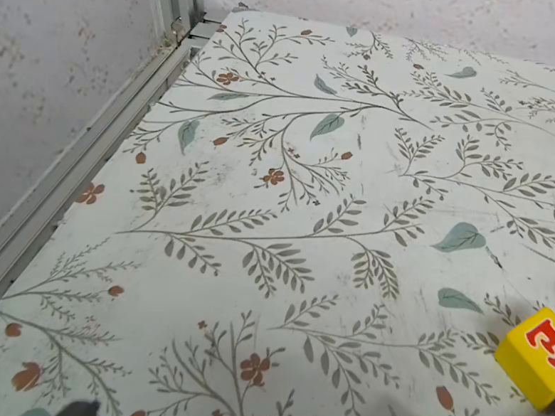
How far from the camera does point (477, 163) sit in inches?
11.76

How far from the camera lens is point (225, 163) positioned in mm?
310

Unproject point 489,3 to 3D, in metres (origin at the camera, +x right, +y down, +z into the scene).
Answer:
(0.185, -0.167, 0.382)

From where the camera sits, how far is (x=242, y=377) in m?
0.221

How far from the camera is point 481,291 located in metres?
0.241

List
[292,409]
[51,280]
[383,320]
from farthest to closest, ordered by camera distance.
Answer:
[51,280] → [383,320] → [292,409]

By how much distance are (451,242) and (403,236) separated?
1.08 inches

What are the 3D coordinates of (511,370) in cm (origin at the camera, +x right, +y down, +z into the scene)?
(10.7, 6.9, 21.4)

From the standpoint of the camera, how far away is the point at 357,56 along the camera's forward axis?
38.2 centimetres

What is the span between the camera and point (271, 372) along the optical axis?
0.222m

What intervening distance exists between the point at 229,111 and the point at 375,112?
0.341 ft

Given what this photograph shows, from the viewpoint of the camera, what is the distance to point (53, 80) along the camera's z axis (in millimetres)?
341

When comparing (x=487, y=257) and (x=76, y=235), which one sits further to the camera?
(x=76, y=235)

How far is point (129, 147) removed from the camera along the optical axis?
12.79 inches

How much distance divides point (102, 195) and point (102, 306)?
7.4cm

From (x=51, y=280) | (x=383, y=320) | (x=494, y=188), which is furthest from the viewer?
(x=494, y=188)

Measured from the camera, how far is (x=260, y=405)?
213mm

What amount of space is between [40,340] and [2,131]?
0.461 ft

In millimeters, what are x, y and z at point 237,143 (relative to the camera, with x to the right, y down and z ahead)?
(-25, -41, 321)

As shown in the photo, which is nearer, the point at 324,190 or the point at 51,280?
the point at 51,280

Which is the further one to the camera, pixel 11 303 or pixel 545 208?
pixel 545 208

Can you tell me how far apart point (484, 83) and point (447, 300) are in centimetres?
19.6

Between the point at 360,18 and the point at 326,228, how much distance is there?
0.241m
